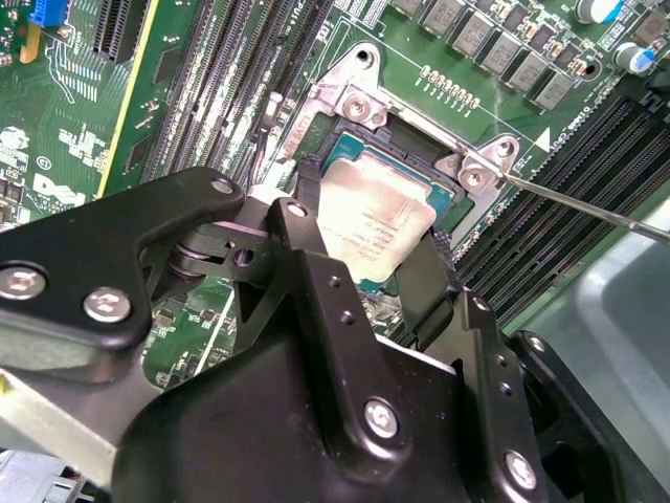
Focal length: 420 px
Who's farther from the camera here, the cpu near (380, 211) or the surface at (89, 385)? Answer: cpu near (380, 211)
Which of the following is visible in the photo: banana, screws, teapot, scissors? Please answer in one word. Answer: Screws
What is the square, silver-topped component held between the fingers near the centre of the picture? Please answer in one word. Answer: Processor
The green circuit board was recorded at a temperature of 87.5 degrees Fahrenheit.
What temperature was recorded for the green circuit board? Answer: The recorded temperature of the green circuit board was 87.5 degrees Fahrenheit.
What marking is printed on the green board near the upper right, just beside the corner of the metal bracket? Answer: A white triangle
